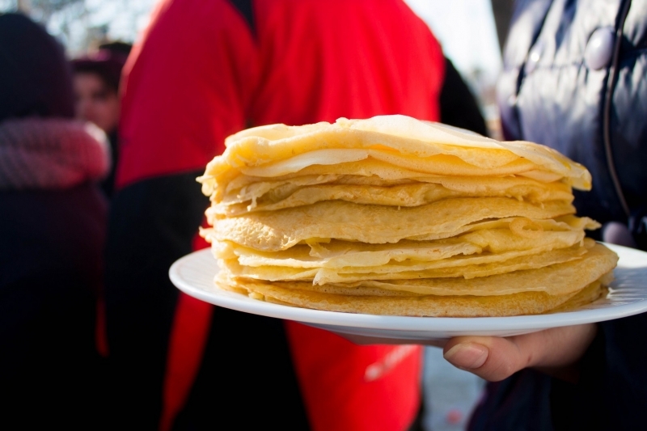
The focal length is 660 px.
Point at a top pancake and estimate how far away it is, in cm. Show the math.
Pixel: (384, 147)
Opposite edges: (216, 157), (588, 173)
Size in the image = √((588 − 216)² + (173 − 157)²) = 372 px
Physical size ≈ 18.5 cm
Distance from the camera = focal length × physical size / size in the image = 660 × 18.5 / 372 = 32.8 cm
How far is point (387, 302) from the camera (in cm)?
31.9
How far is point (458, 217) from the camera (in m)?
0.326
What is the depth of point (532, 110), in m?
0.446
